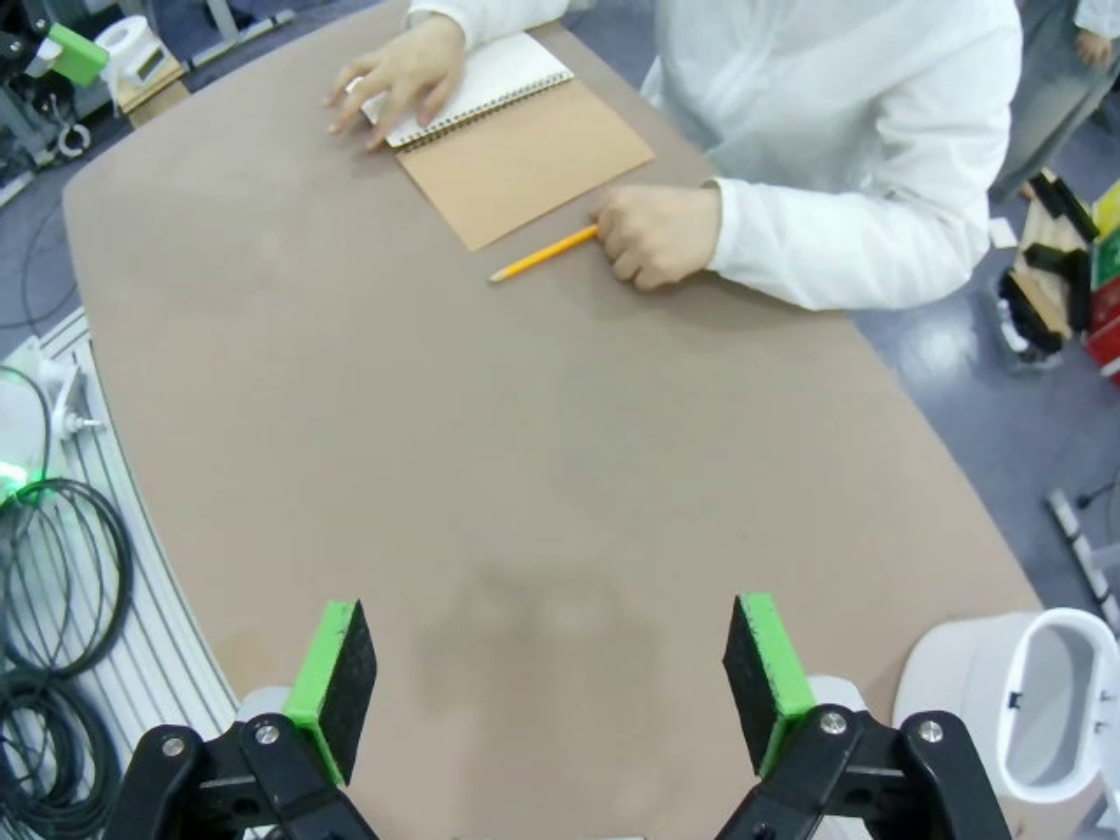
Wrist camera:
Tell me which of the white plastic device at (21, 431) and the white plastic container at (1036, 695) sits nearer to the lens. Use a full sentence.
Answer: Depth-wise, of the white plastic device at (21, 431) and the white plastic container at (1036, 695), the nearer is the white plastic container.
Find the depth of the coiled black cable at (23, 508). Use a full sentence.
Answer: The coiled black cable at (23, 508) lies at roughly 54.4 cm from the camera.
